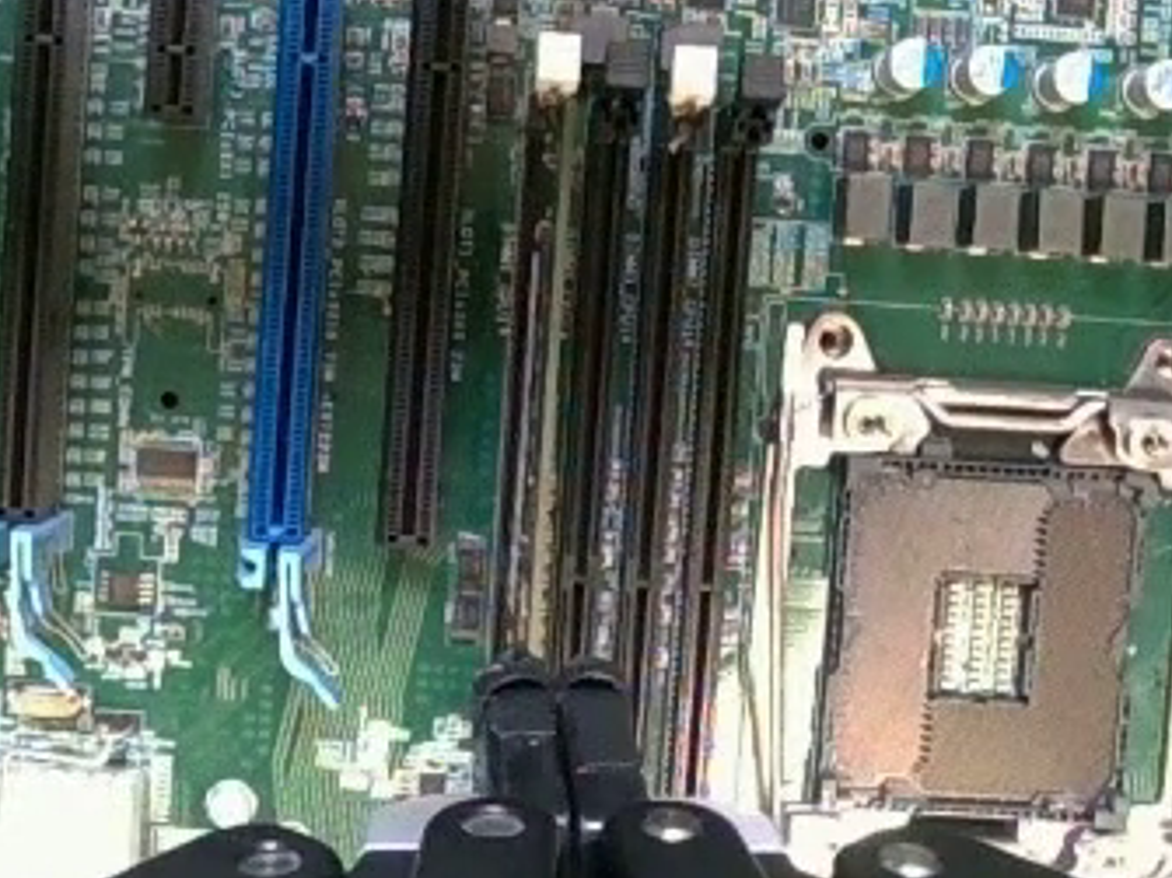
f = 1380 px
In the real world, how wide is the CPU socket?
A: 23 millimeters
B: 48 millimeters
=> B
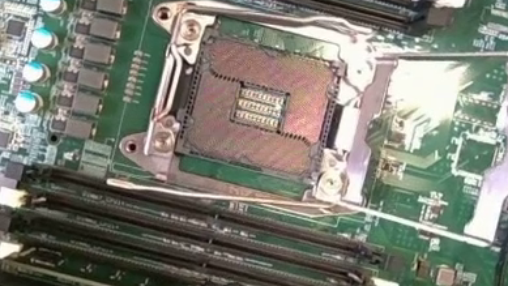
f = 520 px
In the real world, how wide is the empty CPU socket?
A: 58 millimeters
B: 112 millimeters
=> A
